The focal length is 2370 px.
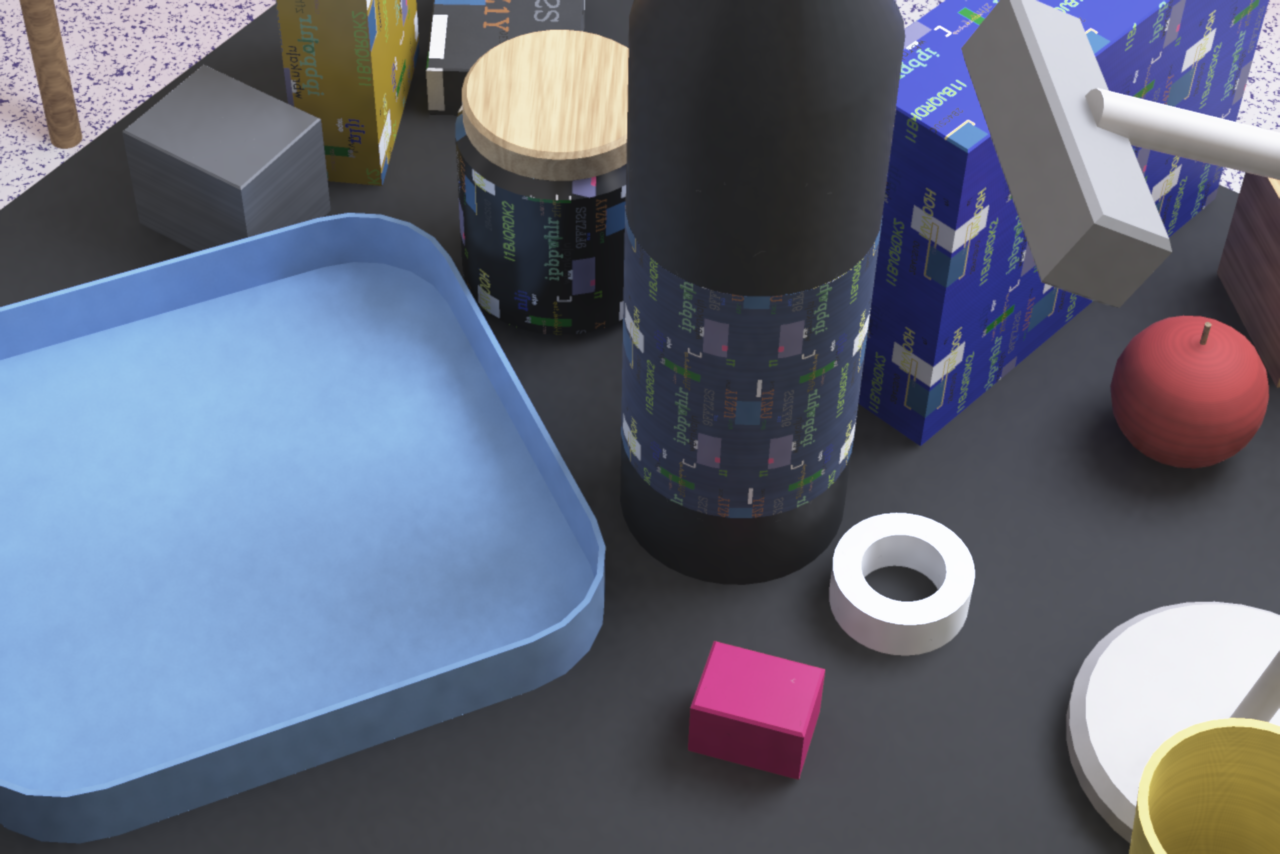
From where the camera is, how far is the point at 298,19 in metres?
0.974

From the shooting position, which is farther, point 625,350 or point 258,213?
point 258,213

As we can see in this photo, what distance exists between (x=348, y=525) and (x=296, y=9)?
0.721 feet

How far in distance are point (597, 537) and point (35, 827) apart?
22.3cm

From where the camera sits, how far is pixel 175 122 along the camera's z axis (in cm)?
98.5

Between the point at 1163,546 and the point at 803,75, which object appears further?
the point at 1163,546

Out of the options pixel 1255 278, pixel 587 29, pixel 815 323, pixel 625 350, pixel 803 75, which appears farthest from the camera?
pixel 587 29

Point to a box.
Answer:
(225, 163)

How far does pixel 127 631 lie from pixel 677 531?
0.207 m

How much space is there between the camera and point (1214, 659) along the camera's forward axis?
85.5 cm

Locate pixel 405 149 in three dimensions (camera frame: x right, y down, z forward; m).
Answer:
(-0.105, -0.124, 1.056)

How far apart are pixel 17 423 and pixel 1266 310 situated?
1.662ft

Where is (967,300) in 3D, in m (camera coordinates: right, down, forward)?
(0.124, -0.048, 0.898)

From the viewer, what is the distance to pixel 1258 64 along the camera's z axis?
2.199 meters

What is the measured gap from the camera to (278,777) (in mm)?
834

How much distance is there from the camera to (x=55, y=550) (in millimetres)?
897

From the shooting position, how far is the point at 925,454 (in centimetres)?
94.2

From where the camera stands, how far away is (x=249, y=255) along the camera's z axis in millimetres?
979

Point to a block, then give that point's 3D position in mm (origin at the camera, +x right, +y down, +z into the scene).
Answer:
(755,710), at (40, 99, 824)
